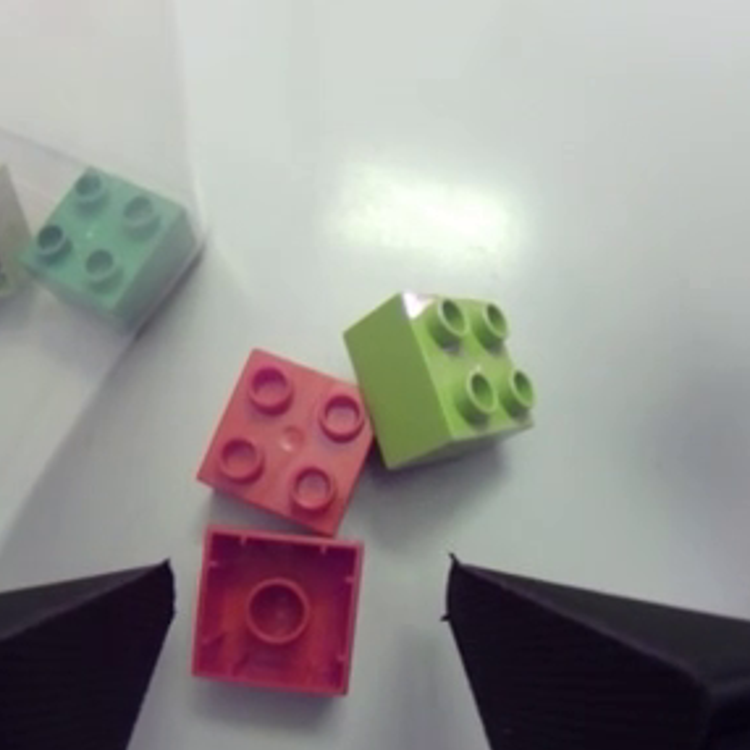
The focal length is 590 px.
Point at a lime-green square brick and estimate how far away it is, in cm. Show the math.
Pixel: (439, 378)
Edge pixels: (417, 296), (465, 448)
Size in pixels = sqrt((465 - 417)^2 + (448 - 296)^2) = 159 px
Actual size: about 3.2 cm
Depth = focal length * actual size / size in pixels = 590 * 3.2 / 159 = 11.9 cm
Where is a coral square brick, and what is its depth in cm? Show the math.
Pixel: (287, 441)
Edge pixels: (220, 412), (361, 469)
Size in pixels = sqrt((361 - 220)^2 + (469 - 412)^2) = 152 px
Actual size: about 3.2 cm
Depth = focal length * actual size / size in pixels = 590 * 3.2 / 152 = 12.4 cm
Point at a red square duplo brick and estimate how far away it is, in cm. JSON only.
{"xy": [276, 612], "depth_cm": 11.9}
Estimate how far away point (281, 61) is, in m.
0.170
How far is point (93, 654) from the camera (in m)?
0.074
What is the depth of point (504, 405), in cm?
12.0
